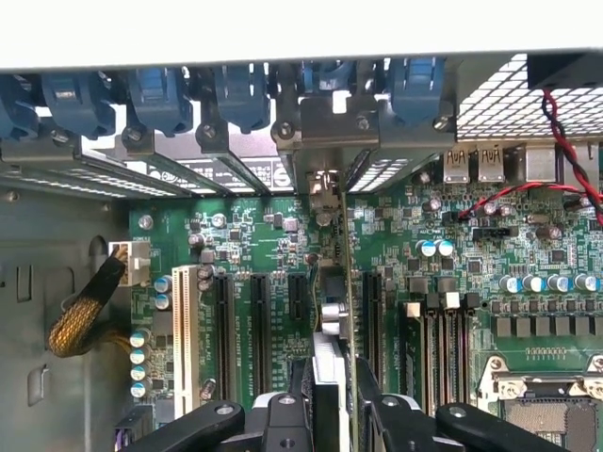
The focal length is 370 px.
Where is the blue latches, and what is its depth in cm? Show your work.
Position in the image: (240, 94)
Edge pixels: (218, 102), (264, 95)
Size in the image = sqrt((264 - 218)^2 + (102 - 95)^2) = 47 px
Physical size ≈ 1.1 cm
Distance from the camera = focal length * physical size / size in the image = 370 * 1.1 / 47 = 8.7 cm
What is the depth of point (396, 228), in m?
0.207
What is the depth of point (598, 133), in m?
0.165
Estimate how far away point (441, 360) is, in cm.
20.2
